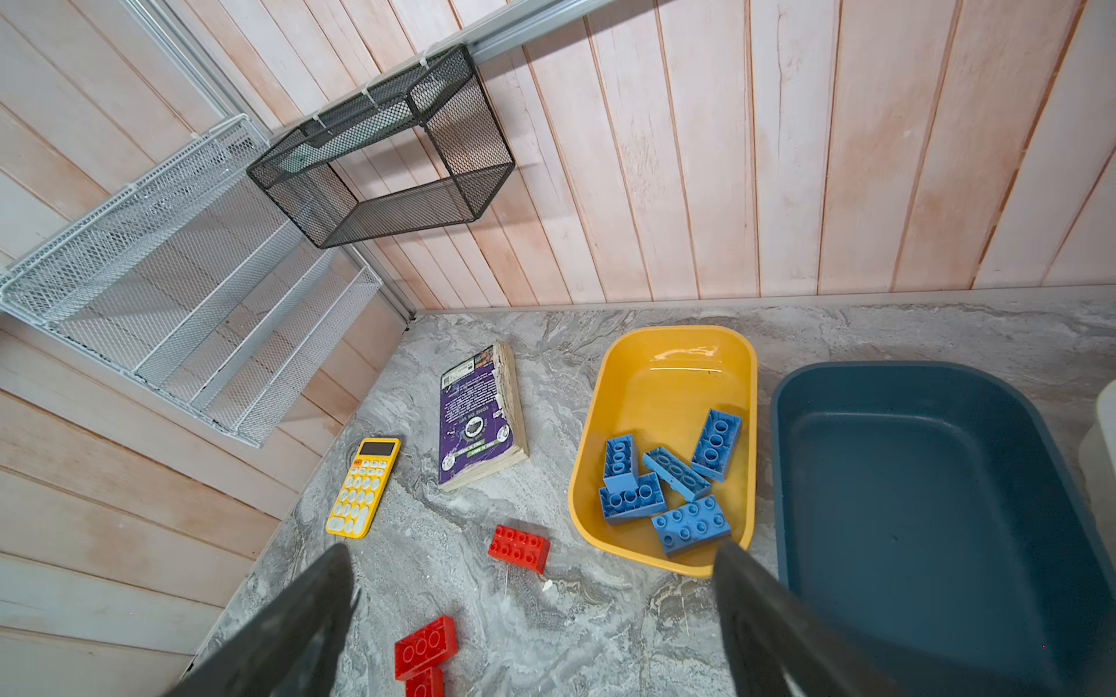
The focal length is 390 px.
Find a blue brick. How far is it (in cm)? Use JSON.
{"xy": [695, 524], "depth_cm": 36.4}
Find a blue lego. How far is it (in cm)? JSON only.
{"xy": [711, 460], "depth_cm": 39.0}
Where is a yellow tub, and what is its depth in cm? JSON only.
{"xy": [672, 371], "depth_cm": 49.4}
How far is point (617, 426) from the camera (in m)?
0.479
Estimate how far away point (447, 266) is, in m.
0.765
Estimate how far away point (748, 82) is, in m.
0.380
